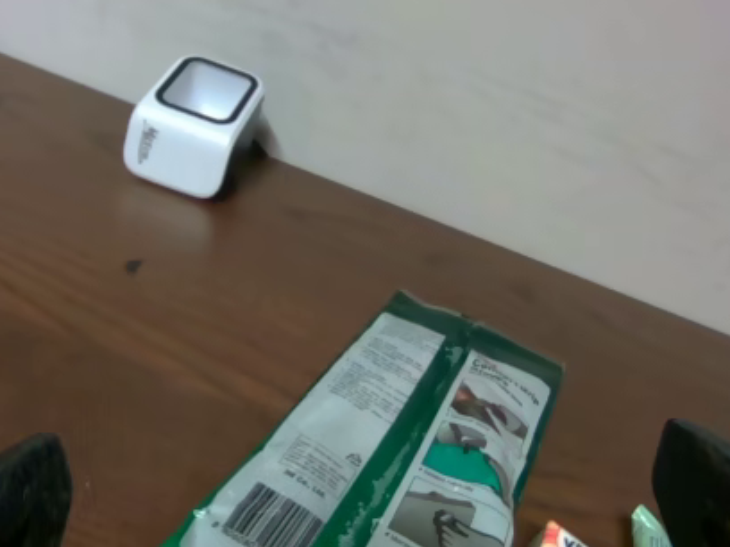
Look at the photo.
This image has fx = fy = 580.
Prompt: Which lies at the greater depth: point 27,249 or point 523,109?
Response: Point 523,109.

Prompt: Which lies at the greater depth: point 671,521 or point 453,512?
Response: Point 453,512.

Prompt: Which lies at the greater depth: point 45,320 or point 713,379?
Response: Point 713,379.

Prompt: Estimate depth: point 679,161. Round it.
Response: Around 54 cm.

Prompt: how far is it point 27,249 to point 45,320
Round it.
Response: Around 7 cm.

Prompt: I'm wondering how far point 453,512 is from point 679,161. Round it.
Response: Around 42 cm.

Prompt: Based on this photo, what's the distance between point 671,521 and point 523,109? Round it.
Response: Around 50 cm.

